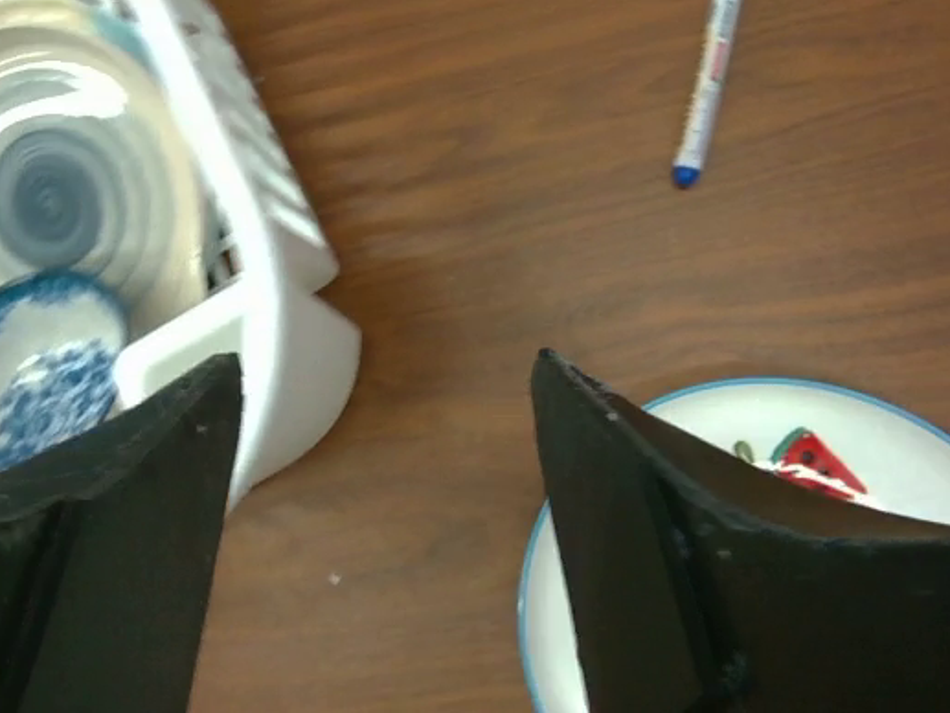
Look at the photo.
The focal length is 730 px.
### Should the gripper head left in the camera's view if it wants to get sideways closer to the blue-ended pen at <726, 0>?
no

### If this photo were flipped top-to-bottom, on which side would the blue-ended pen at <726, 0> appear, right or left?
right

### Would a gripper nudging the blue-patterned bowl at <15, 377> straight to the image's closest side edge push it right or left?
left

